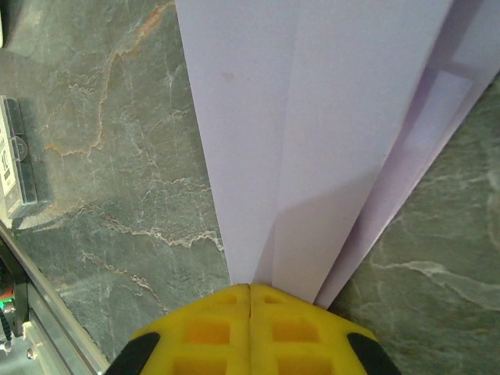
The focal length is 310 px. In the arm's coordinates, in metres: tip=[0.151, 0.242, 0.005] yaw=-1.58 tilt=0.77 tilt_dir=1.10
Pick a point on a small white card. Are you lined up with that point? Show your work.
Small white card: pixel (7, 165)
Spot straight below the gripper: (257, 298)
Error right in the picture ≈ -0.252 m
Error up in the picture ≈ 0.031 m
Picture right, in the arm's axes = (cos(yaw), sin(yaw)) = (cos(-1.58), sin(-1.58)) = (-0.009, -1.000)
Picture up, in the arm's axes = (-sin(yaw), cos(yaw)) = (1.000, -0.009)
Move = error right × picture right + error up × picture up = -0.252 × (-0.009, -1.000) + 0.031 × (1.000, -0.009) = (0.033, 0.252) m
Target = tip + move = (0.151, 0.242) + (0.033, 0.252) = (0.184, 0.494) m
Distance to move = √(0.033² + 0.252²) = 0.254 m
Lined up (within 0.02 m)? 0.254 ≥ 0.02, so no
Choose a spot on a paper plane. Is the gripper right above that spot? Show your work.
Paper plane: pixel (312, 117)
Spot straight below the gripper: (257, 298)
Error right in the picture ≈ 0.018 m
Error up in the picture ≈ 0.054 m
Picture right, in the arm's axes = (cos(yaw), sin(yaw)) = (cos(-1.58), sin(-1.58)) = (-0.009, -1.000)
Picture up, in the arm's axes = (-sin(yaw), cos(yaw)) = (1.000, -0.009)
Move = error right × picture right + error up × picture up = 0.018 × (-0.009, -1.000) + 0.054 × (1.000, -0.009) = (0.054, -0.018) m
Target = tip + move = (0.151, 0.242) + (0.054, -0.018) = (0.205, 0.224) m
Distance to move = √(0.054² + (-0.018)²) = 0.057 m
Lined up (within 0.02 m)? 0.057 ≥ 0.02, so no
